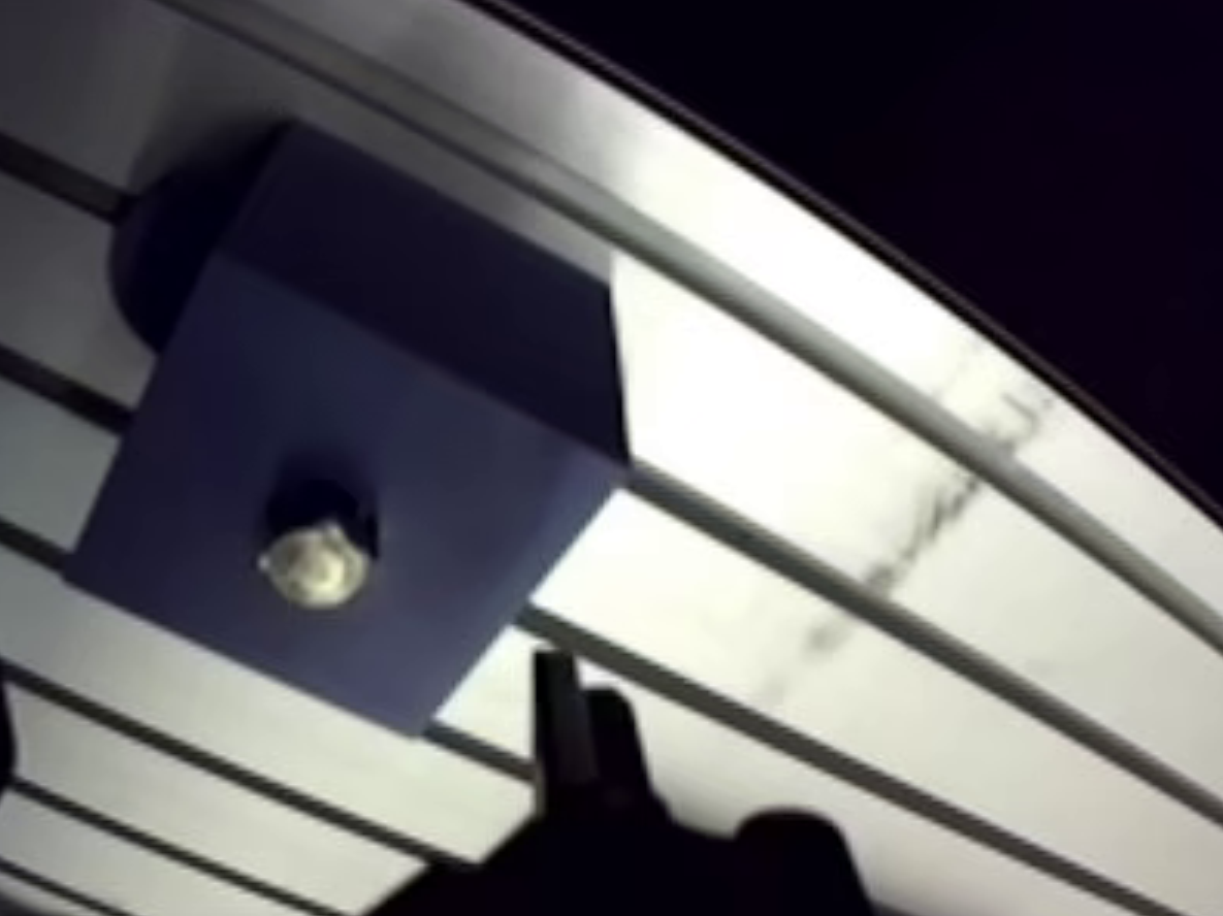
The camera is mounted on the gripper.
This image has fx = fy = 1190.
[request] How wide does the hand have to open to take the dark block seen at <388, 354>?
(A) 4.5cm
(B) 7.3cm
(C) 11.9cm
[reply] B
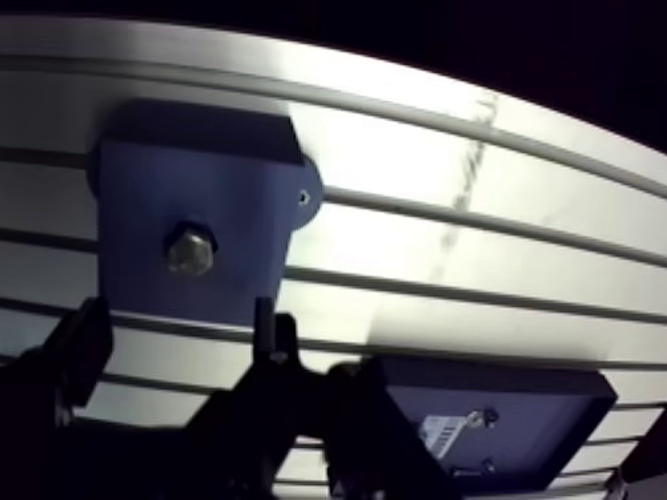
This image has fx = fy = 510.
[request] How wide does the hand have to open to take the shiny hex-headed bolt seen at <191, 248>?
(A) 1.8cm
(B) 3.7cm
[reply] A
